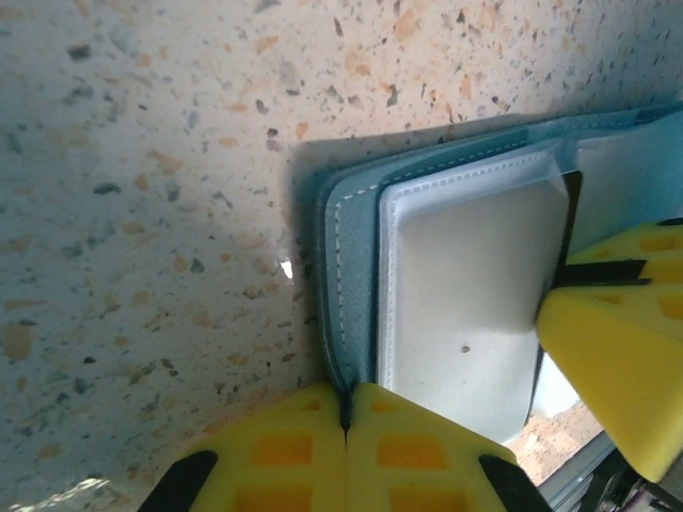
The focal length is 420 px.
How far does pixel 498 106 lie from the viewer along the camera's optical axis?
91mm

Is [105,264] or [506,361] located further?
[506,361]

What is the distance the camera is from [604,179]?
11.3 centimetres

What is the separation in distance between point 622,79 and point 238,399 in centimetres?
13.3

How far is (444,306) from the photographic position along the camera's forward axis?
3.56 inches

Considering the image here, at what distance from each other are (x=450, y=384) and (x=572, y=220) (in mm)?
51

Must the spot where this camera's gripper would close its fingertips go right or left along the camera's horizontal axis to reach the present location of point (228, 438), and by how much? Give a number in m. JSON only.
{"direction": "left", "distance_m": 0.019}

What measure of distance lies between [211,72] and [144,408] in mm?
54

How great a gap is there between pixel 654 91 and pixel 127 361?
6.52 inches

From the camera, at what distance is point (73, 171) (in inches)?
1.99

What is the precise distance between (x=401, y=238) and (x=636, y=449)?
67 mm

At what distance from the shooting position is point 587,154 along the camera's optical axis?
0.104 metres

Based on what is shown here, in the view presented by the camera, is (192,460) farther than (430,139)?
No

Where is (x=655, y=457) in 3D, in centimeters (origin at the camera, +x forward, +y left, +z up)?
(8.3, -6.4, -4.1)

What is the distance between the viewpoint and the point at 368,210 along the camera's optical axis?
73 mm

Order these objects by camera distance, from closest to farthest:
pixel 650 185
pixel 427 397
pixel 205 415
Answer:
pixel 205 415, pixel 427 397, pixel 650 185

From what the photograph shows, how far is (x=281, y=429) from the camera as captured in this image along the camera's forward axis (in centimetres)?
7.0

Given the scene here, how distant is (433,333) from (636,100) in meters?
0.103

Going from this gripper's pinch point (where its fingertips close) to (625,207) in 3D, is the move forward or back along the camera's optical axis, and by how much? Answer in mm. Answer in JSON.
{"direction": "forward", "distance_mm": 34}

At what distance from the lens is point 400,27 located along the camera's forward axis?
0.228 ft

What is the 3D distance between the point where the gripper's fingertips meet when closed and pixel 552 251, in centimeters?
6.3

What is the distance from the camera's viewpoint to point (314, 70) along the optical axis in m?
0.064

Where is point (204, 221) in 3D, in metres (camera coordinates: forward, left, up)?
(0.063, 0.021, 0.005)

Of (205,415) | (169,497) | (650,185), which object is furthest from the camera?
(650,185)

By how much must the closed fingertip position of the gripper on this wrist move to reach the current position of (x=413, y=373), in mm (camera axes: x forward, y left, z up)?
(0, -15, 8)

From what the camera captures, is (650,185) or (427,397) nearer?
(427,397)

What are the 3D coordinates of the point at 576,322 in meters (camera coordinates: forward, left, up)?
(0.096, -0.055, -0.016)
